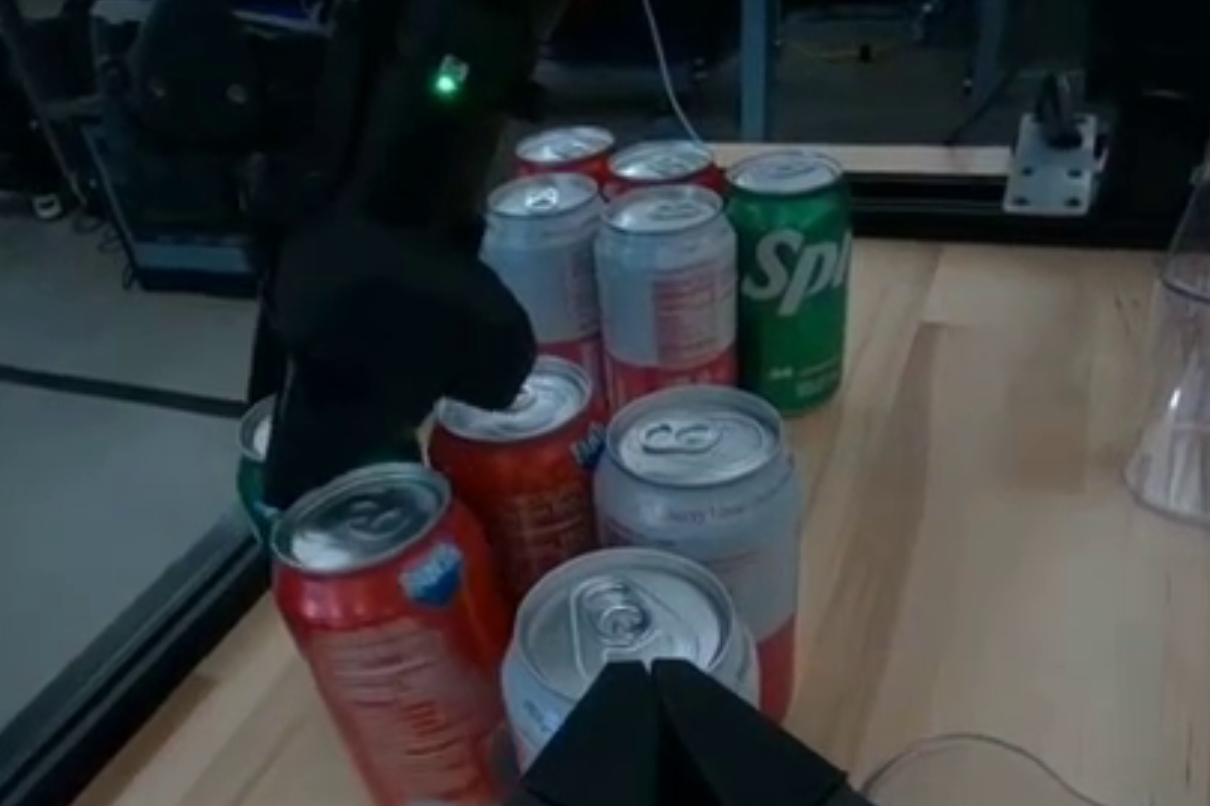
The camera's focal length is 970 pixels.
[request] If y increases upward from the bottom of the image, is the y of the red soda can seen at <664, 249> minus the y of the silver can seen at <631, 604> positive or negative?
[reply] positive
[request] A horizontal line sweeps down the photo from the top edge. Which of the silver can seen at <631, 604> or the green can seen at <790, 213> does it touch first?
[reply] the green can
